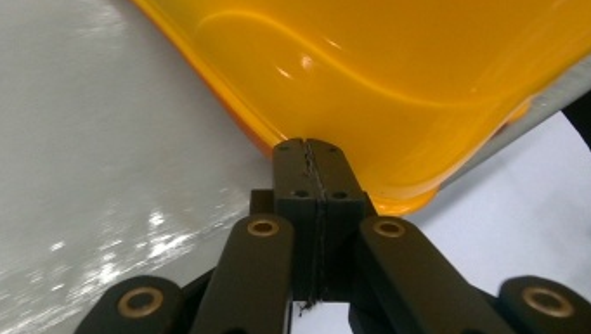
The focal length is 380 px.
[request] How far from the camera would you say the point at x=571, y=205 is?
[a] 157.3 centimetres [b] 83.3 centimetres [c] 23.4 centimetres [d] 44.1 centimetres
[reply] d
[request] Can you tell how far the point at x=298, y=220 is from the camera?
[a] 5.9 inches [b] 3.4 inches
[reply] b
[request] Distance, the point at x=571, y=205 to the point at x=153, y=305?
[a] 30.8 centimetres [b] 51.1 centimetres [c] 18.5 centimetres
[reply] b
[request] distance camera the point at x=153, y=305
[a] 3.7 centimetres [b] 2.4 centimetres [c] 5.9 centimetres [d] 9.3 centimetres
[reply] c
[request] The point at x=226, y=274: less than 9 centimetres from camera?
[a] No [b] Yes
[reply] b
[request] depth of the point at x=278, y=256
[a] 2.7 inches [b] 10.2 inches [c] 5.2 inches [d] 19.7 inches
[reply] a
